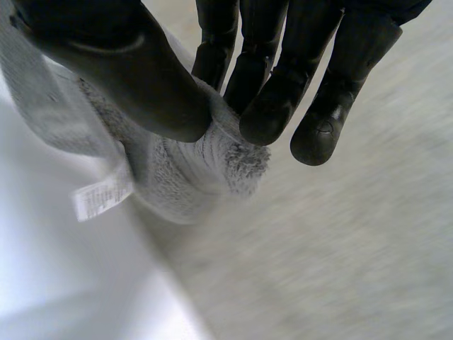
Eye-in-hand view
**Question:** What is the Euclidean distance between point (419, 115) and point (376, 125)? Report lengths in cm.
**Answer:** approx. 7.6 centimetres

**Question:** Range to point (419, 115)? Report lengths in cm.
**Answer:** approx. 51.8 centimetres

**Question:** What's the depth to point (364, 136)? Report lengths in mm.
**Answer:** approx. 539 millimetres

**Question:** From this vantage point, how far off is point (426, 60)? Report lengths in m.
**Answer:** approx. 0.532 metres

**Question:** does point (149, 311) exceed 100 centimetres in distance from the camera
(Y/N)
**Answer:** N

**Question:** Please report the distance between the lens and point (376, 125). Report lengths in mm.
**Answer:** approx. 537 millimetres

